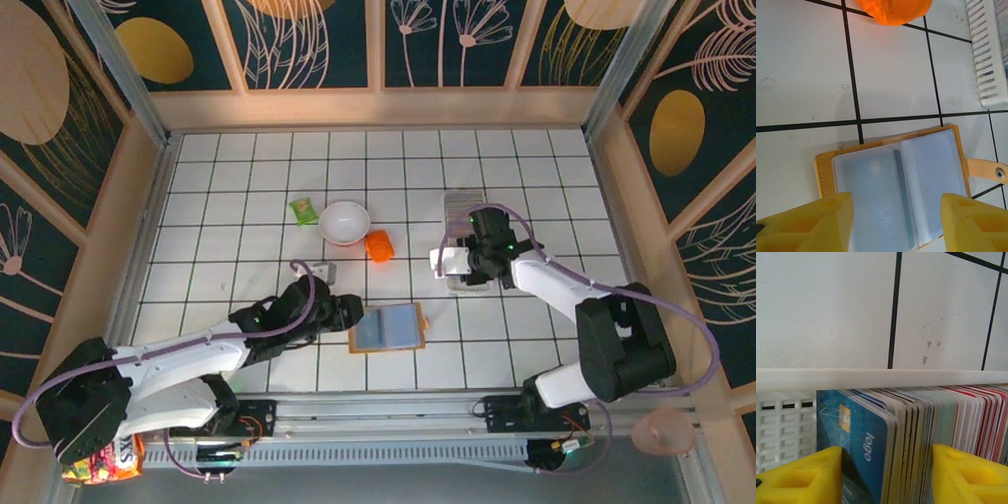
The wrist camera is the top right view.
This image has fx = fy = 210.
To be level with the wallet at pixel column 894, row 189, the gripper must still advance 6.3 centimeters.
